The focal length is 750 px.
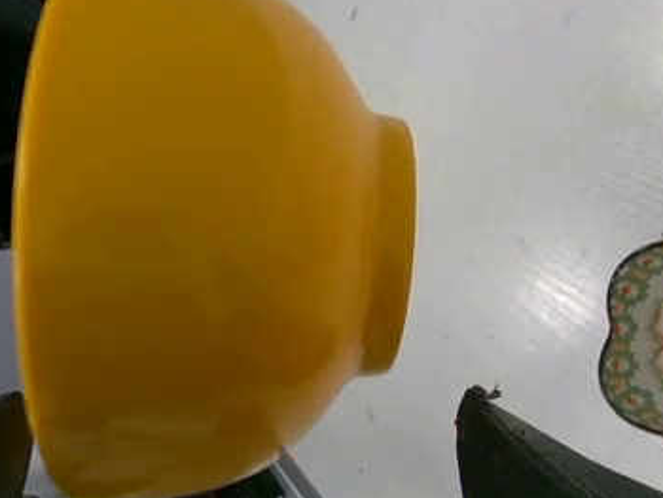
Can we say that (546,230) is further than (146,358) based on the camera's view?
Yes

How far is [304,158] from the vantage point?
0.118 metres

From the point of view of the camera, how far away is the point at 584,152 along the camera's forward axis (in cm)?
40.1

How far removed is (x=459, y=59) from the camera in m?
0.468

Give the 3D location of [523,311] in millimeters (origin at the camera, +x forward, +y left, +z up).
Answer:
(420, -106, -35)

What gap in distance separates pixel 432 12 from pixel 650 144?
0.572ft

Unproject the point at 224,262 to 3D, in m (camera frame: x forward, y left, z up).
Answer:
(0.109, 0.016, -0.002)

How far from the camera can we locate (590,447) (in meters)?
0.384

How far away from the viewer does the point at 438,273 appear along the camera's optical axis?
0.468 metres

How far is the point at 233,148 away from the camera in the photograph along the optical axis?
0.366 ft

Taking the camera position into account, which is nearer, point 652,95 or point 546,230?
point 652,95

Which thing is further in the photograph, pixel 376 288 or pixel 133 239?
pixel 376 288

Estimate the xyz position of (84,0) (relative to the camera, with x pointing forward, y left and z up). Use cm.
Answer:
(11.0, 3.6, 3.6)

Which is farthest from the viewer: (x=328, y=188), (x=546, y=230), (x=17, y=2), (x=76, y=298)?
(x=546, y=230)

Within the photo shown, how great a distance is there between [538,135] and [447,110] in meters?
0.069

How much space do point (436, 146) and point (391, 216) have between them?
34.8 centimetres

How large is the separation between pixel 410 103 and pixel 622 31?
14.2cm

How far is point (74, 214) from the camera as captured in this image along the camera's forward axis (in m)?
0.100

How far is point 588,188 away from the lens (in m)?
0.397

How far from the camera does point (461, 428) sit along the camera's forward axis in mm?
151

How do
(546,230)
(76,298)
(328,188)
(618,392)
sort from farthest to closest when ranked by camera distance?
(546,230) > (618,392) > (328,188) > (76,298)

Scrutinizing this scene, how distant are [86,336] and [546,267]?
0.343 meters

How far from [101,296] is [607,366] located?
289 mm
